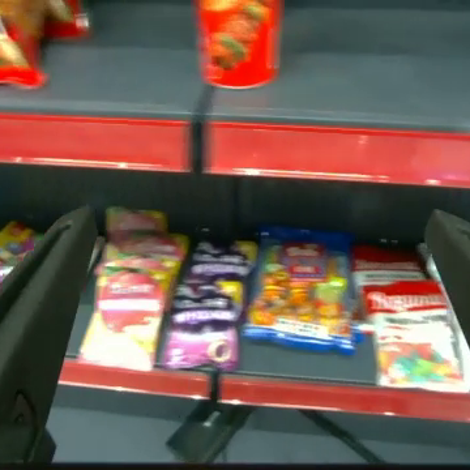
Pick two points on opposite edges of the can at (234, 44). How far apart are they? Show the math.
Real span ≈ 6.6 cm
Opposite edges: (200, 44), (277, 44)
Apparent span = 277 - 200 = 77 px
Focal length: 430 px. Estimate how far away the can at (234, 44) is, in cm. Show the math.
Distance = focal length × real span / apparent span = 430 × 6.6 / 77 = 36.9 cm
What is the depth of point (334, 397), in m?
0.62
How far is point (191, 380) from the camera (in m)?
0.62
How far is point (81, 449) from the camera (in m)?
0.91
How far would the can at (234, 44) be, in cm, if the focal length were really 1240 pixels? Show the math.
Distance = focal length × real span / apparent span = 1240 × 6.6 / 77 = 106.3 cm
